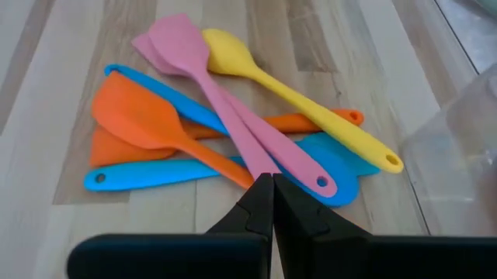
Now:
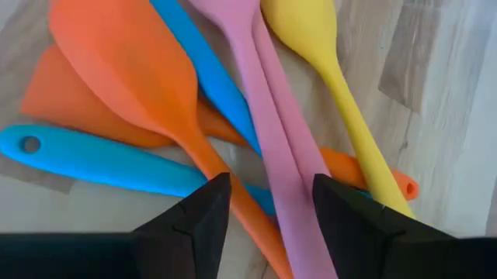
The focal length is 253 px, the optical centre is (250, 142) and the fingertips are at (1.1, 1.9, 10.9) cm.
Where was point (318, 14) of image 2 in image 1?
[232, 49]
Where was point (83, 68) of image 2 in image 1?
[116, 128]
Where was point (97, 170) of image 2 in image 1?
[140, 178]
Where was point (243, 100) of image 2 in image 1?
[212, 113]
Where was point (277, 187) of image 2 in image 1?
[245, 152]
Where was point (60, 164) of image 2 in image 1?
[119, 182]
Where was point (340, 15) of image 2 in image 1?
[250, 45]
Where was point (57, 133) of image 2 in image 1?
[114, 168]
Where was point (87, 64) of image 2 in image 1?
[117, 125]
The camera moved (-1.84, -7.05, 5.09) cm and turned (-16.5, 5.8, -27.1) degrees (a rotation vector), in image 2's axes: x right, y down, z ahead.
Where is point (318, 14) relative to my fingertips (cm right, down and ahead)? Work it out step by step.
Same point in image 1: (232, 49)
Lens distortion: small
With the camera's turn undone = (232, 49) rotated by (16.5, -5.8, 27.1) degrees = (273, -48)
Disparity in y = -48 - 14 = -62 px
Pixels from centre = -48 - 142 = -190 px
Depth = (focal length * move down - pixels from centre * move ahead) / disparity = (253 * (-7.05) - (-190) * 5.09) / (-62) = (-1783.65 - (-967.1)) / (-62) = -816.55 / (-62) = 13.2 cm
Right of the camera = (x - centre x) * depth / focal length = (318 - 250) * 13.2 / 253 = 3.5 cm
Down from the camera = (y - centre y) * depth / focal length = (14 - 142) * 13.2 / 253 = -6.7 cm
From the fingertips = (right, down, depth) - fingertips = (3.5, -6.7, 13.2) - (1.1, 1.9, 10.9) = (2.4, -8.6, 2.3) cm
Between the fingers? no
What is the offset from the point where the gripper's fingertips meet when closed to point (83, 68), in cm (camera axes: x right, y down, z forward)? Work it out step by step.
Same point in image 1: (116, 128)
Lens distortion: small
With the camera's turn undone = (116, 128) rotated by (16.5, -5.8, 27.1) degrees = (110, -28)
Disparity in y = -28 - 68 = -96 px
Pixels from centre = -28 - 142 = -170 px
Depth = (focal length * move down - pixels from centre * move ahead) / disparity = (253 * (-7.05) - (-170) * 5.09) / (-96) = (-1783.65 - (-865.3)) / (-96) = -918.35 / (-96) = 9.6 cm
Right of the camera = (x - centre x) * depth / focal length = (83 - 250) * 9.6 / 253 = -6.3 cm
Down from the camera = (y - centre y) * depth / focal length = (68 - 142) * 9.6 / 253 = -2.8 cm
From the fingertips = (right, down, depth) - fingertips = (-6.3, -2.8, 9.6) - (1.1, 1.9, 10.9) = (-7.4, -4.7, -1.3) cm
Between the fingers? no
